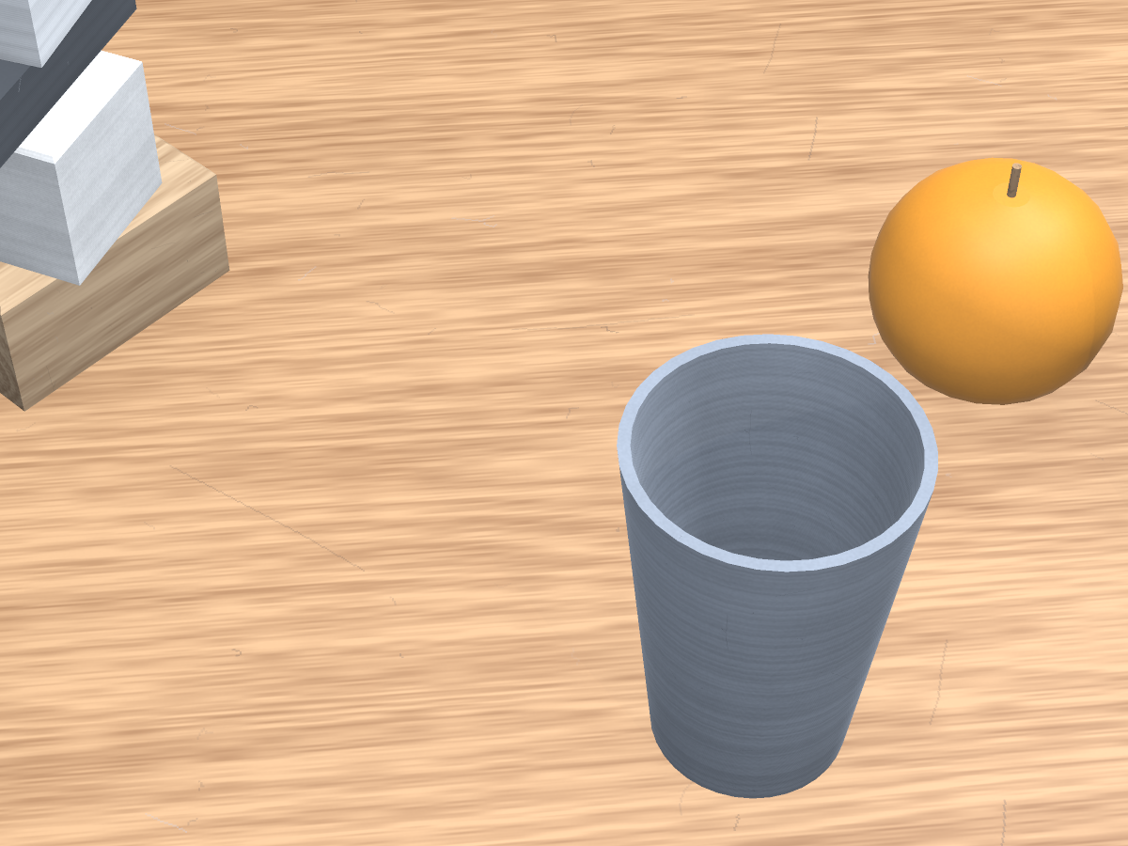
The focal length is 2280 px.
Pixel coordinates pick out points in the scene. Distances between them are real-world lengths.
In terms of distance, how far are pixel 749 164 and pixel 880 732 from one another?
21.9cm

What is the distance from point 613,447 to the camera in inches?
25.21

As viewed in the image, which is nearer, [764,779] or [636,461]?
[636,461]

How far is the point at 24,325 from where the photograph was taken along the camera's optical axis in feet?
2.062

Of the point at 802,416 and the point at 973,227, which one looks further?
the point at 973,227

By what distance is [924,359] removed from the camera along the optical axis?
24.60 inches

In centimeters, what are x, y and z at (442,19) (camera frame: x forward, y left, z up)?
(77.4, 4.1, 13.7)

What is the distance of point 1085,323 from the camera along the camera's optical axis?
615 mm

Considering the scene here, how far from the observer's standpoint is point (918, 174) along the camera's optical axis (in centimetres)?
72.1

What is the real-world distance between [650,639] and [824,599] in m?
0.057

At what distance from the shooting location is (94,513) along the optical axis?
623mm

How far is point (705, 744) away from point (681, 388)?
8.7 centimetres

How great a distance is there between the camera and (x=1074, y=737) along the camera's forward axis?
1.884ft

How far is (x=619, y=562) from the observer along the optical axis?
2.008ft

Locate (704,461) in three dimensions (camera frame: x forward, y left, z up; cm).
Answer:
(54.6, -3.4, -0.9)

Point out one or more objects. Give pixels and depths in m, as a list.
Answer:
- cup [772,492]: 0.556 m
